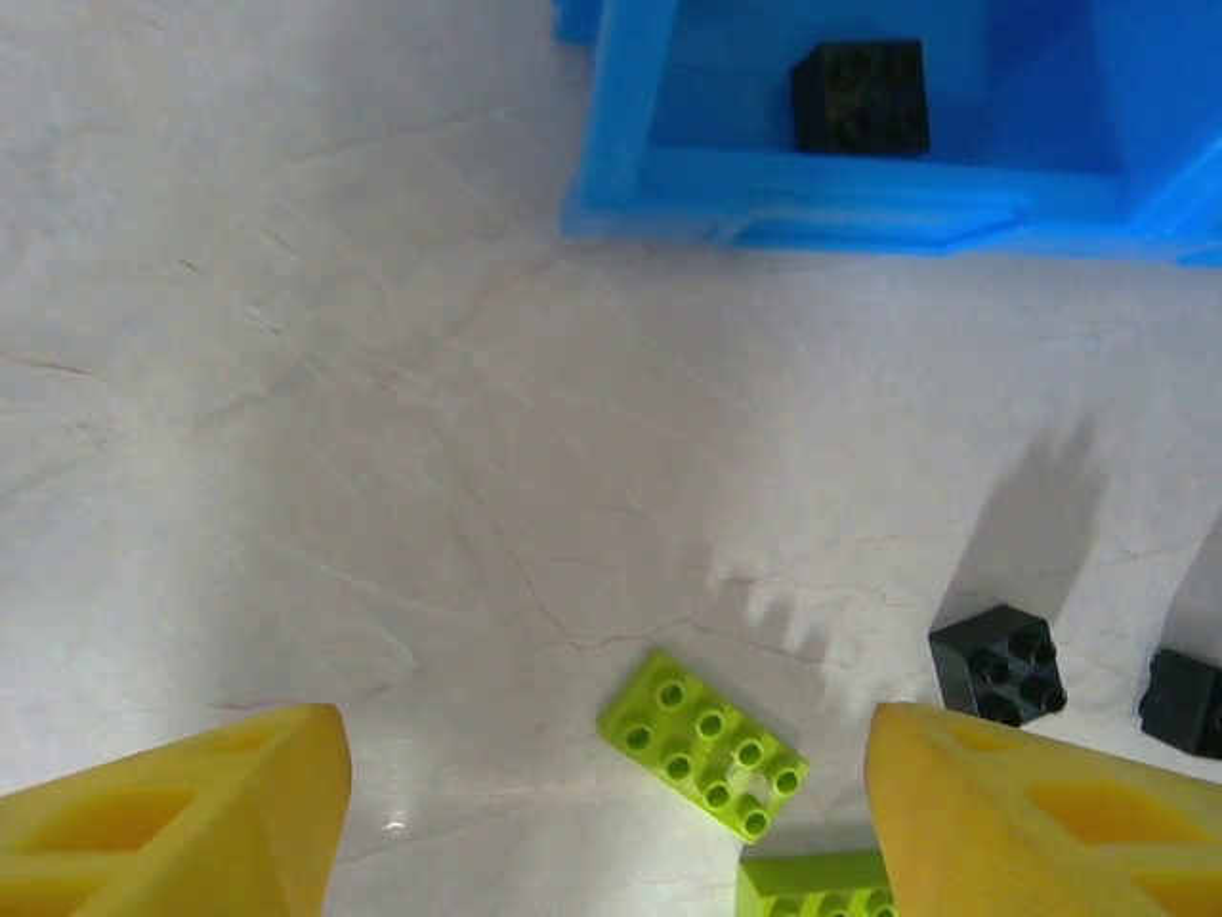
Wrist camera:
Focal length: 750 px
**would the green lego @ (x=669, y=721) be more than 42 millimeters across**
no

